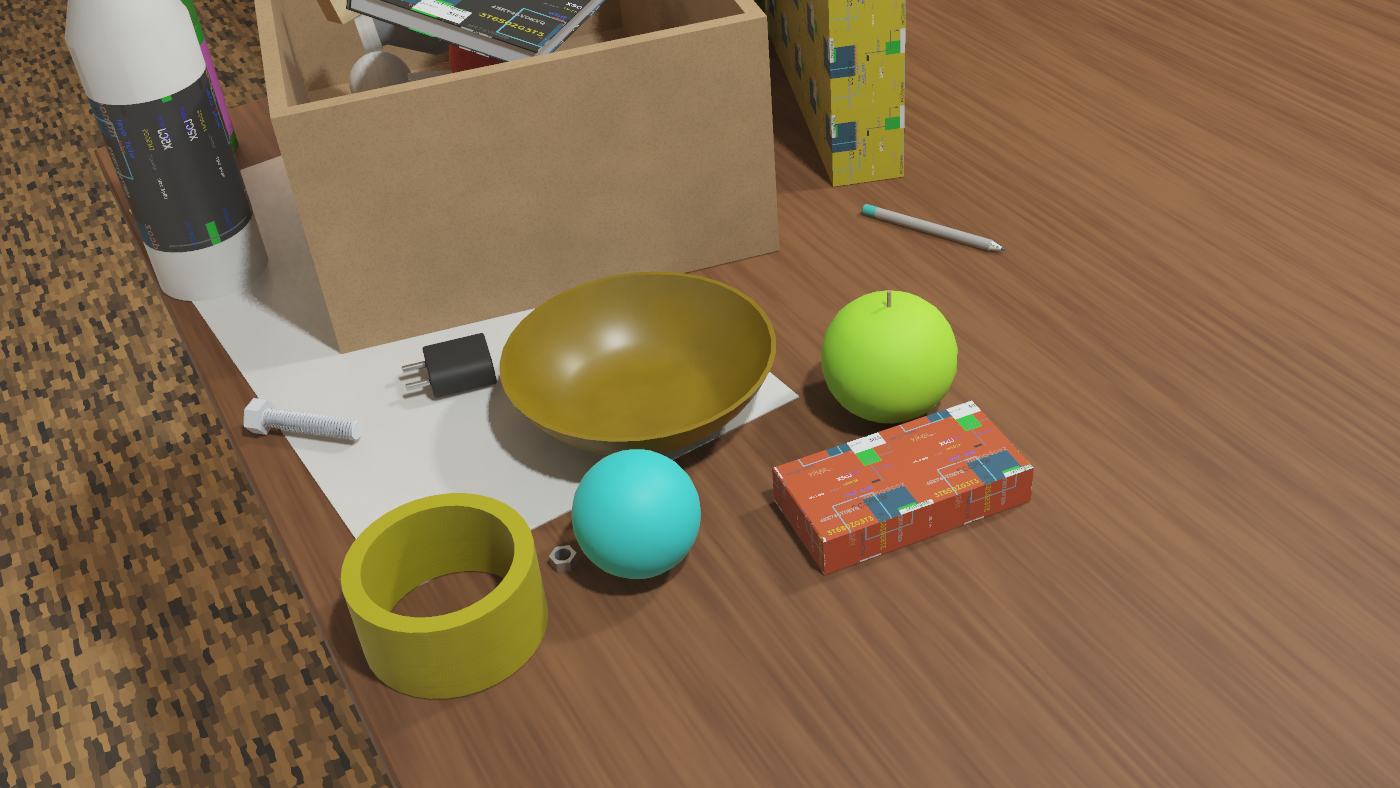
distance camera the bolt at pixel (273, 417)
Roughly is fine. Reply in plain English.
Its depth is about 0.85 meters.

Is it the pen at pixel (931, 228) or the ball at pixel (636, 514) that's closer to the camera? Reply in plain English.
That would be the ball.

please estimate depth for the bowl at pixel (638, 361)
Roughly is fine. Reply in plain English.
Around 0.88 meters.

From where this photo was taken, how far away is pixel (867, 103)? Roughly is fine. Reply in plain English.
Approximately 1.00 meters.

How far off is pixel (823, 66) from whoever took this picture? Roughly is fine. Reply in plain English.
Estimated at 1.00 meters.

